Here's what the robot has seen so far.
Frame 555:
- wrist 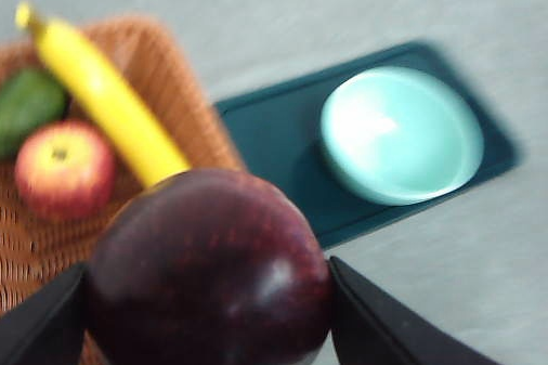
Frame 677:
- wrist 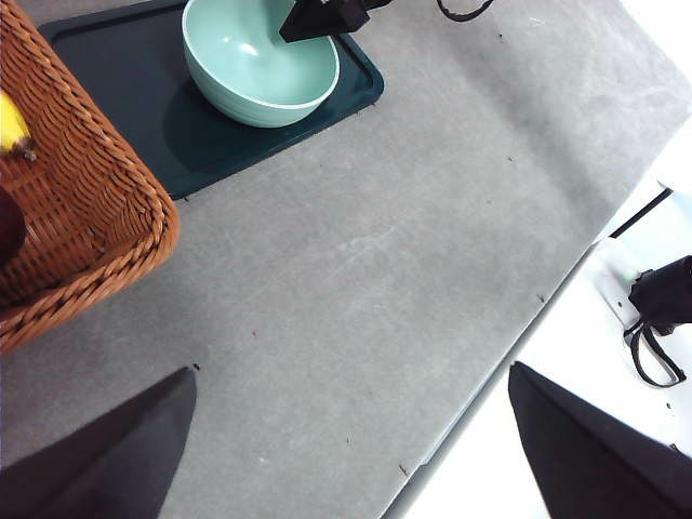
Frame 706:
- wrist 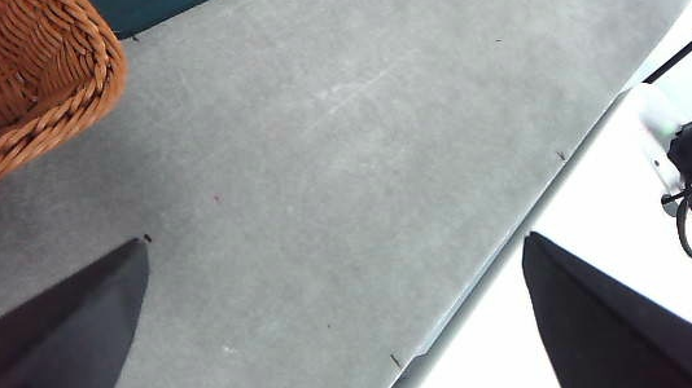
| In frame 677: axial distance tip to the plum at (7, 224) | 13.6cm. |
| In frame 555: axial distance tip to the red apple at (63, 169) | 20.4cm. |
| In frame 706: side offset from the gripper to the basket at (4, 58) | 17.7cm left. |
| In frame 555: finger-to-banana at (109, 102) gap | 28.0cm. |
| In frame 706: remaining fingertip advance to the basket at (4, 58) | 19.7cm. |
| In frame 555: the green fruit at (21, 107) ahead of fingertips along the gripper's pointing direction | 25.3cm. |
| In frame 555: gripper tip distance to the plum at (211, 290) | 2.8cm. |
